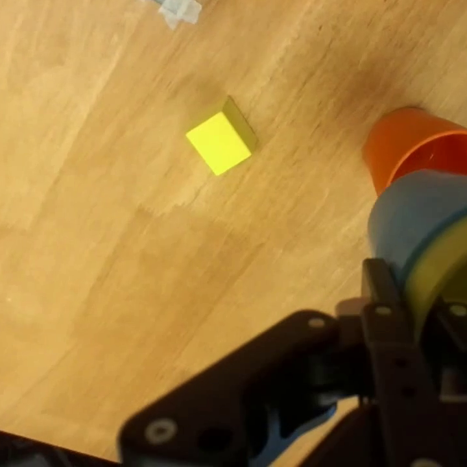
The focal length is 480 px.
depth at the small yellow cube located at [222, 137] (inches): 11.8
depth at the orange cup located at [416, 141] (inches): 10.3
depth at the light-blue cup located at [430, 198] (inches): 6.7
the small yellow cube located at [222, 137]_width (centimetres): 3.8
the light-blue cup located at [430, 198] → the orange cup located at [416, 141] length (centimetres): 9.9
